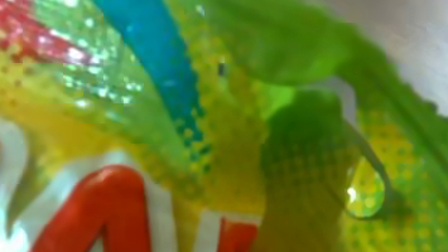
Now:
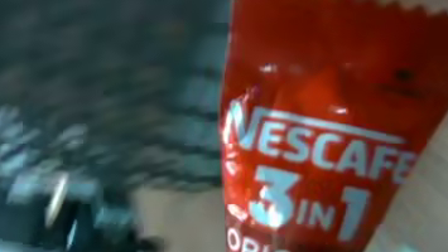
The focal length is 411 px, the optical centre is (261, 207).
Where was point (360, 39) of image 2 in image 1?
moved
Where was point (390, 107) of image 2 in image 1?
moved
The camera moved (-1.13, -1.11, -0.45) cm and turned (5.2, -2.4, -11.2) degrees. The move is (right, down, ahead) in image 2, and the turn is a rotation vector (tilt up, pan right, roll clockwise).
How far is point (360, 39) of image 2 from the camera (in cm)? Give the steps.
In image 1: it moved, so can't triangulate
Estimated depth: about 6.0 cm
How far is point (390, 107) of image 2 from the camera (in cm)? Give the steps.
In image 1: it moved, so can't triangulate
Estimated depth: about 6.2 cm
